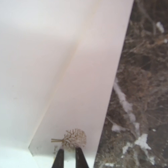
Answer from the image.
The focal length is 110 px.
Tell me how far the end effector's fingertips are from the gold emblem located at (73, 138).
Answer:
0.009 m
